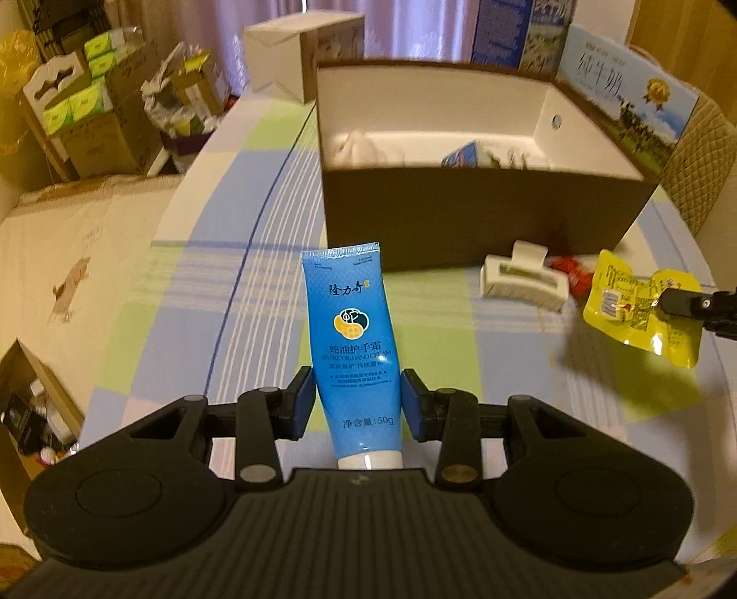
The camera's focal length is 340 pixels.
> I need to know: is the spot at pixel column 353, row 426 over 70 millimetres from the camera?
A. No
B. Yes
B
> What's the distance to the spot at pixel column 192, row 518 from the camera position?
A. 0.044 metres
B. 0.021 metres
A
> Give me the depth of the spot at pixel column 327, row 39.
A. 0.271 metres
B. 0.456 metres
B
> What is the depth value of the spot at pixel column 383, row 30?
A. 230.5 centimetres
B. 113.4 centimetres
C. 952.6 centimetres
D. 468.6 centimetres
B
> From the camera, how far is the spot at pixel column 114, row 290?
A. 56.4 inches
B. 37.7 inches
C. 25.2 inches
C
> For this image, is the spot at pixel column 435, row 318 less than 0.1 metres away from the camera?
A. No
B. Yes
A
